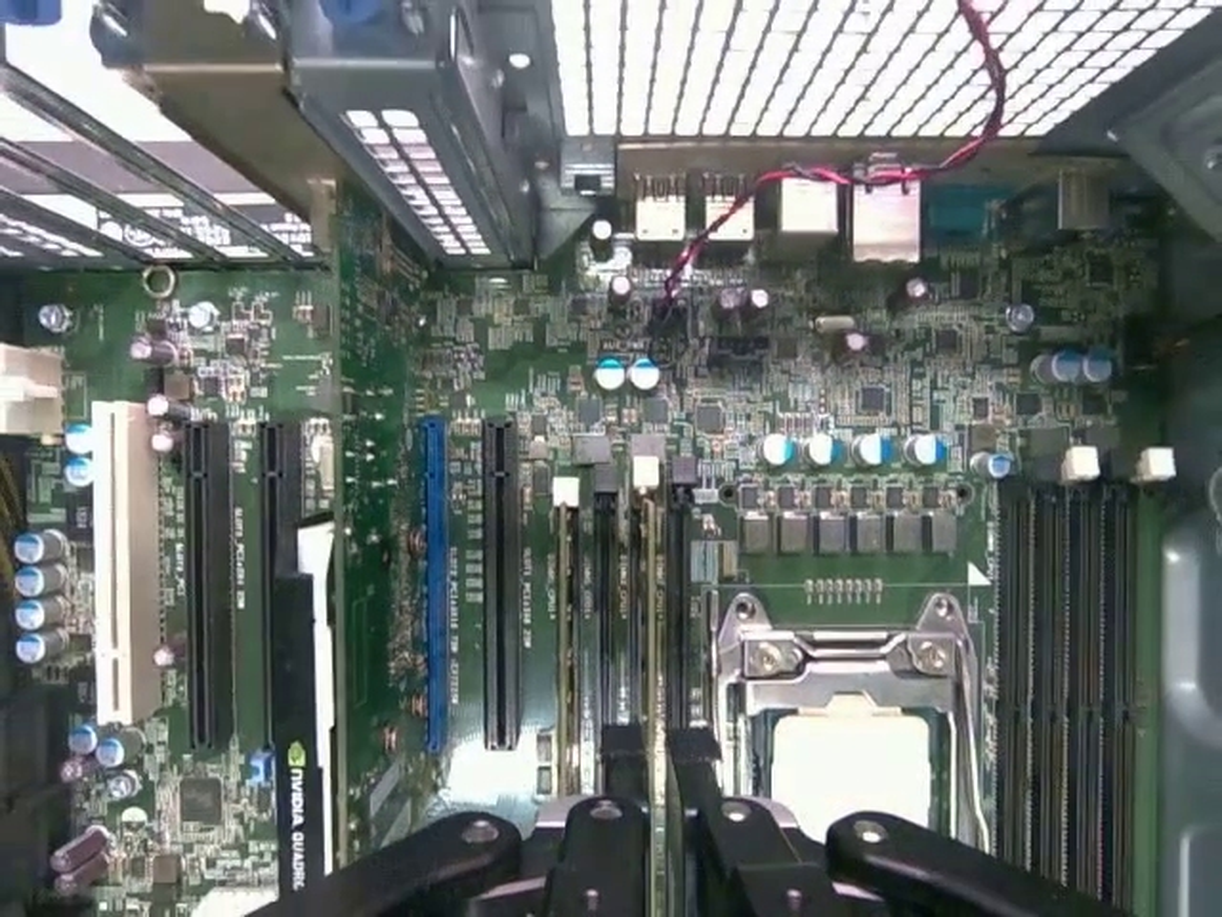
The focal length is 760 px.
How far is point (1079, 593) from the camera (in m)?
0.209
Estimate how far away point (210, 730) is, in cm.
20.3
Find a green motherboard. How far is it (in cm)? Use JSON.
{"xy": [839, 363], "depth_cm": 21.2}
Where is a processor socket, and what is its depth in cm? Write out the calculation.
Pixel: (839, 755)
Edge pixels: (718, 721), (978, 721)
Size in pixels = 978 - 718 = 260 px
Physical size ≈ 7.2 cm
Distance from the camera = focal length × physical size / size in pixels = 760 × 7.2 / 260 = 21.0 cm
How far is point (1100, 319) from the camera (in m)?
0.213
